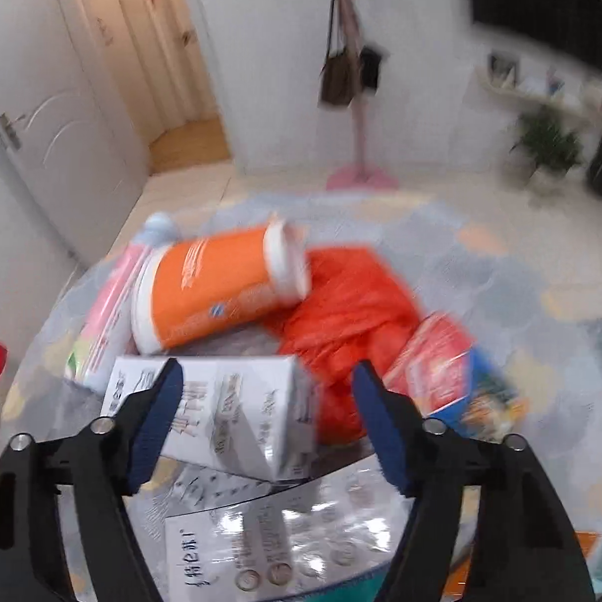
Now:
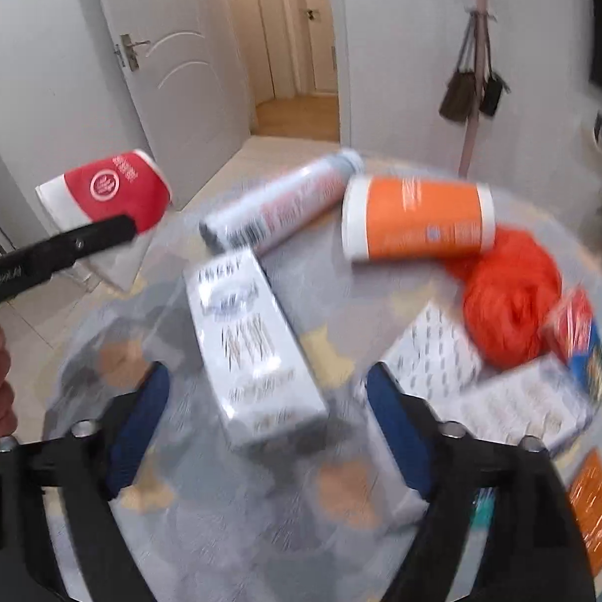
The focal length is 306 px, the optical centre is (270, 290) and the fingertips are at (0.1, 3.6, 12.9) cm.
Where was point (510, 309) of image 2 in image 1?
[327, 379]
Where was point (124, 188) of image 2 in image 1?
out of view
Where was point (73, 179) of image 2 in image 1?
out of view
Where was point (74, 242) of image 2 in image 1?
out of view
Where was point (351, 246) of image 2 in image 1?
[144, 347]
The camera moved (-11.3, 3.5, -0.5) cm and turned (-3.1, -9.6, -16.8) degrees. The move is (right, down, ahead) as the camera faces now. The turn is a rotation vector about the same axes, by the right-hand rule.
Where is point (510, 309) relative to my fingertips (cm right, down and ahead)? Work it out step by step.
Same point in image 1: (327, 379)
Lens distortion: too large to triangulate
Estimated depth: about 15.1 cm
Right of the camera: about 15.3 cm
Down from the camera: about 1.2 cm
From the fingertips = (right, down, depth) - fingertips = (15.3, 1.2, 15.1) - (0.1, 3.6, 12.9) = (15.2, -2.4, 2.2) cm
Would closing now pinch that exact spot? no
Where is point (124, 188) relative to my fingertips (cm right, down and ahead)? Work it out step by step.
Same point in image 1: out of view, so can't triangulate
Estimated depth: about 16.8 cm
Right of the camera: about -9.2 cm
Down from the camera: about -6.4 cm
From the fingertips = (right, down, depth) - fingertips = (-9.2, -6.4, 16.8) - (0.1, 3.6, 12.9) = (-9.3, -10.0, 3.9) cm
Would closing now pinch that exact spot? no
